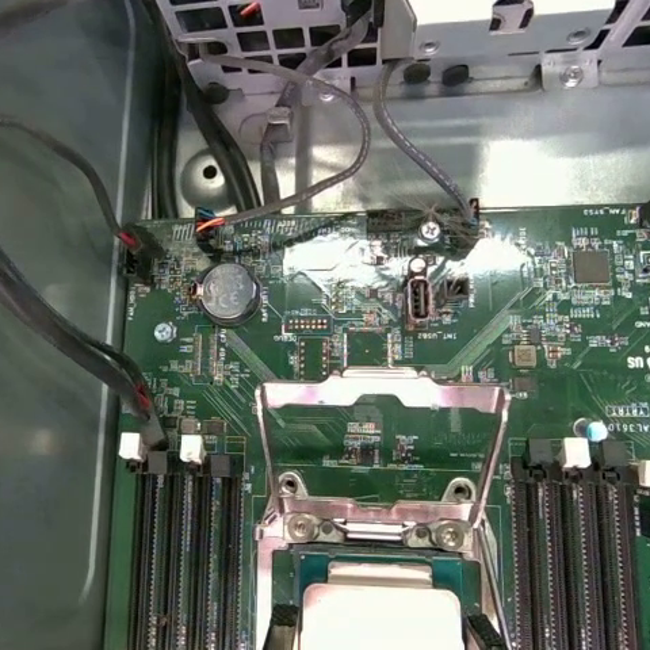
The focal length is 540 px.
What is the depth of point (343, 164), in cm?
21.0
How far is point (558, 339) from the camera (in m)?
0.175
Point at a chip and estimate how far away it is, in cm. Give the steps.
Pixel: (591, 264)
Edge pixels: (573, 267), (610, 267)
Size in the image = 610 - 573 = 37 px
True size: about 1.2 cm
Depth = focal length * true size / size in the image = 540 * 1.2 / 37 = 17.5 cm
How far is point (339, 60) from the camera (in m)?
0.202
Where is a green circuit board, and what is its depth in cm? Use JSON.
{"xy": [549, 318], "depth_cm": 17.7}
